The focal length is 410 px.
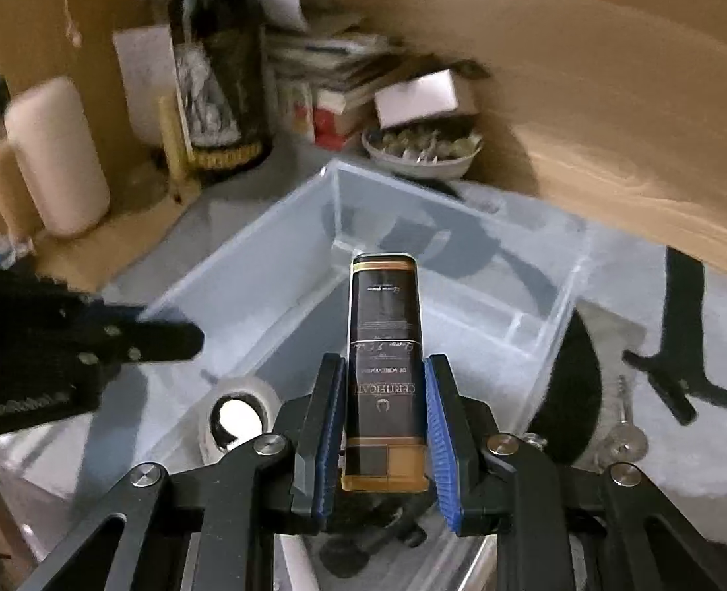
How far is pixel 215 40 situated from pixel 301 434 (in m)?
0.283

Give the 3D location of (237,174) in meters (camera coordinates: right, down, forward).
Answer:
(-0.108, -0.102, 0.325)

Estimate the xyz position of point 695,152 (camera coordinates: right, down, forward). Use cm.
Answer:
(29.4, -12.3, 25.5)

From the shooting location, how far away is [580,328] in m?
0.248

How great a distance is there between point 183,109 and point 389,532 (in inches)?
13.08

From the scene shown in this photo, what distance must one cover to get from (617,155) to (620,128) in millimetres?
27

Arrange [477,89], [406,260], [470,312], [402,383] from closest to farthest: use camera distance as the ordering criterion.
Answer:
[402,383], [406,260], [470,312], [477,89]

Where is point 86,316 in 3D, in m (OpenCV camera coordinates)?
(-0.119, 0.011, 0.146)

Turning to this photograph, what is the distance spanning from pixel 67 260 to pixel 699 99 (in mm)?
595

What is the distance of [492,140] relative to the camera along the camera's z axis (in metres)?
0.371

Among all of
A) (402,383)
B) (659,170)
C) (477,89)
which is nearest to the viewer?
(402,383)

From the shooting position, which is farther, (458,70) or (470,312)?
(458,70)

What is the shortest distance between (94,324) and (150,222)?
0.253 m

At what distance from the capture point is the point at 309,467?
0.076 m

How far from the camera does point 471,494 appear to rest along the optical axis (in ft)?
0.230

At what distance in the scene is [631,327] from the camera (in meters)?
0.244

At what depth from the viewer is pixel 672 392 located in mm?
206

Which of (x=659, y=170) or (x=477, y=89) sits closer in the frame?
(x=659, y=170)

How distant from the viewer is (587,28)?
0.249 meters

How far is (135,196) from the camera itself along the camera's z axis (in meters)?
0.387

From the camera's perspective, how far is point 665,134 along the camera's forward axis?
265mm

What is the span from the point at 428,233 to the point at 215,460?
170 mm
